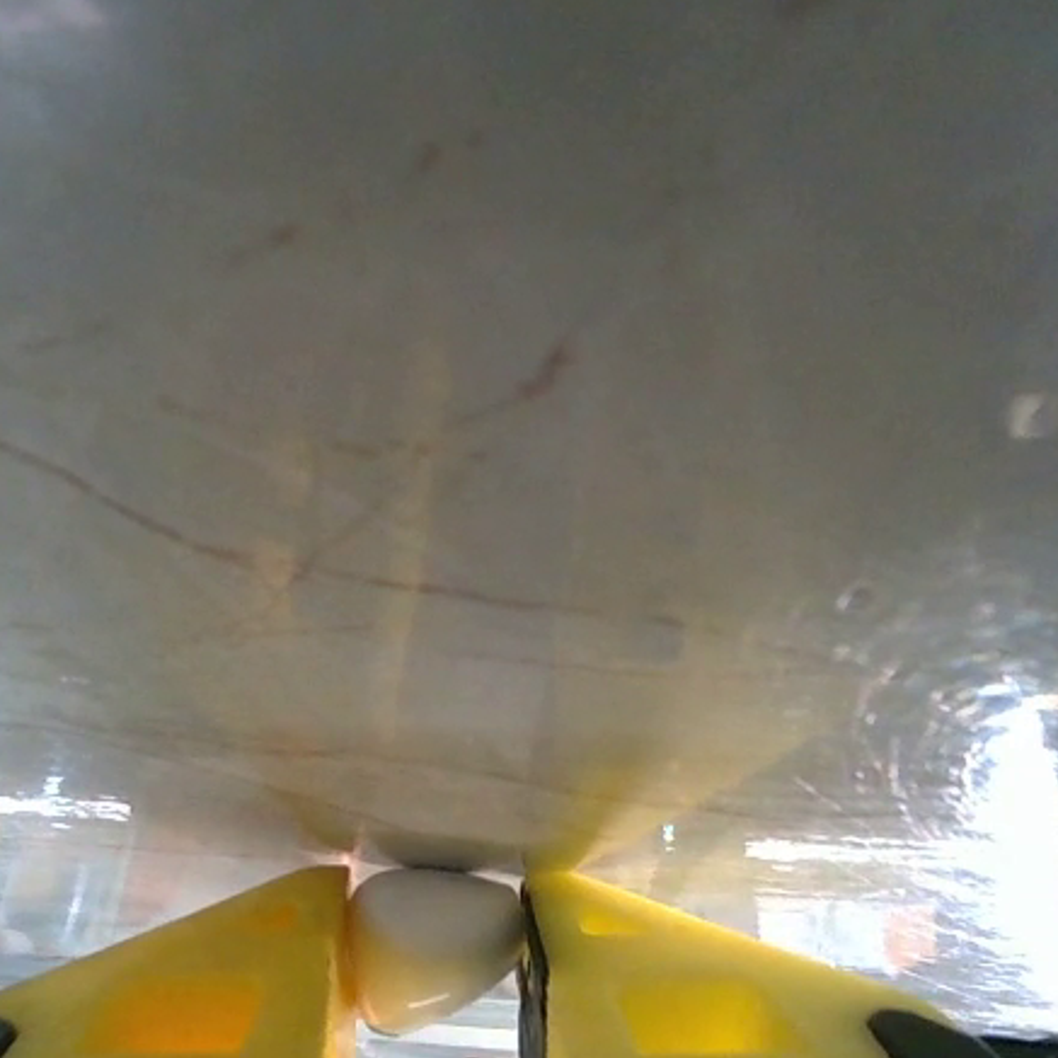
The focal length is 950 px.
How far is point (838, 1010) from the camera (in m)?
0.06
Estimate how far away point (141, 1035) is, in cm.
7.0
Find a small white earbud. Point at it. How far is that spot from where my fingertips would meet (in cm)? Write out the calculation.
Where the fingertips would meet: at (437, 916), depth ~ 9.3 cm
Small white earbud: at (434, 943), depth ~ 8.0 cm
Ahead = object depth - fingertip depth = 8.0 - 9.3 = -1.3 cm
Right of the fingertips ~ 0.0 cm
Down from the fingertips ~ -0.3 cm
Distance = sqrt(ahead**2 + right**2 + down**2) = sqrt((-1.3)**2 + 0.0**2 + (-0.3)**2) = 1.3 cm
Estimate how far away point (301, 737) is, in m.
0.06
